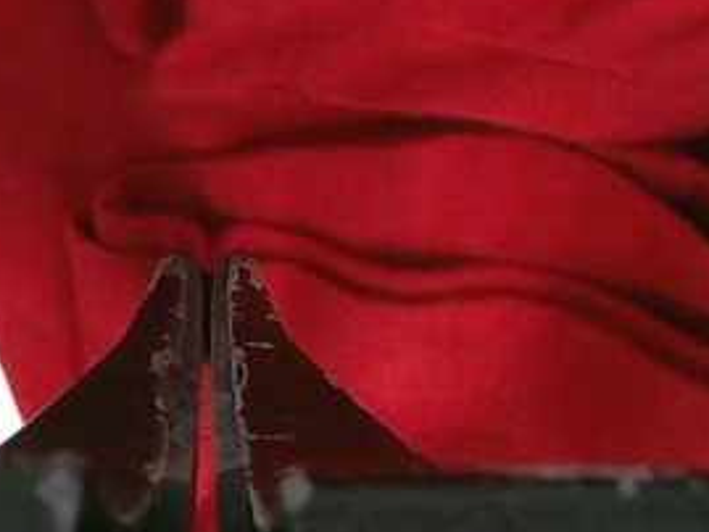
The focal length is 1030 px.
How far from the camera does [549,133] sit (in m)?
0.144

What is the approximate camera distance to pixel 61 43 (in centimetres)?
13.5

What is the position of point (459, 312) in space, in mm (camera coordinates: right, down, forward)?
(15, 6, 156)

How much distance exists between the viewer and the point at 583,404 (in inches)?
6.21

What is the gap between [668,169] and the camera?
148 millimetres

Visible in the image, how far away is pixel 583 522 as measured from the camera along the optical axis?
0.034 m

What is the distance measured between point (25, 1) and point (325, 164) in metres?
0.048

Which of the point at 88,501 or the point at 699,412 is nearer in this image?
the point at 88,501

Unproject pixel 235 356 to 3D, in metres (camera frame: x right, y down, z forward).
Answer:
(-0.012, 0.009, 0.104)

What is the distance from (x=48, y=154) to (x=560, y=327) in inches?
3.12

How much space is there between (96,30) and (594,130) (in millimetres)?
70

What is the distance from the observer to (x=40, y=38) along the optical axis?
13.4 cm

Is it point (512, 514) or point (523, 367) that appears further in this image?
point (523, 367)

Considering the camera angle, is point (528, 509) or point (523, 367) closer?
point (528, 509)

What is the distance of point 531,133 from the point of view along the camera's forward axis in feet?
0.474

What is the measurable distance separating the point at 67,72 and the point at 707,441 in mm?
104

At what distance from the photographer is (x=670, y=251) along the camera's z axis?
0.151 m

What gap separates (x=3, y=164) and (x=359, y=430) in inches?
3.31

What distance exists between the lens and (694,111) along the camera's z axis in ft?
0.472

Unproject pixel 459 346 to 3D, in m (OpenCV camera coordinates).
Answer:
(0.015, 0.011, 0.158)
